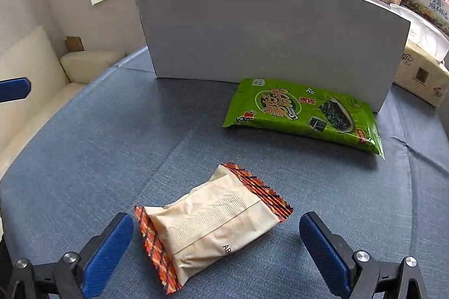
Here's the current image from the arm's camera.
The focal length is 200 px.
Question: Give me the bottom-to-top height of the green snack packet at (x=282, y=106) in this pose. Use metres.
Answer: 0.018 metres

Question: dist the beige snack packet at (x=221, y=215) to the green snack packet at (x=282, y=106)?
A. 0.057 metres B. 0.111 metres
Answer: B

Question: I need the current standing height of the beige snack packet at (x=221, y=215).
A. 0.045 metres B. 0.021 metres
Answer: B

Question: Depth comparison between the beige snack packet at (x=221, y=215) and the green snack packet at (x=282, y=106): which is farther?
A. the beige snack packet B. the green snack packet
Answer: B

